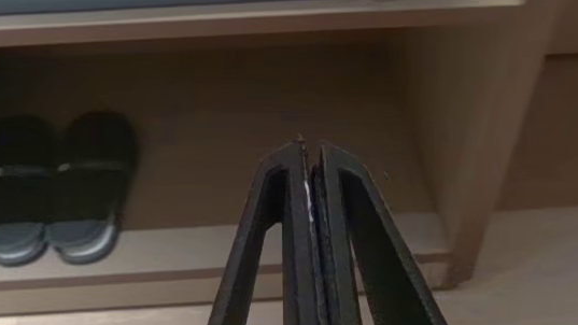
Find the depth of the point at (397, 65). Use inches.
Somewhere near 44.3 in.
Determine the distance from the point at (501, 174) to the point at (70, 187). Use inches.
Just about 21.6 in.
Camera-to-point at (183, 320) range in inches?
35.7 in from the camera.
How far away from the viewer does the point at (501, 174) sit in inches?
32.4 in from the camera.
I want to know how far the point at (397, 65) is from the point at (183, 320). Use inches.
About 20.6 in, straight-line.
What depth would a depth sensor at the camera report for the point at (159, 297) in inches?
Close to 35.7 in.
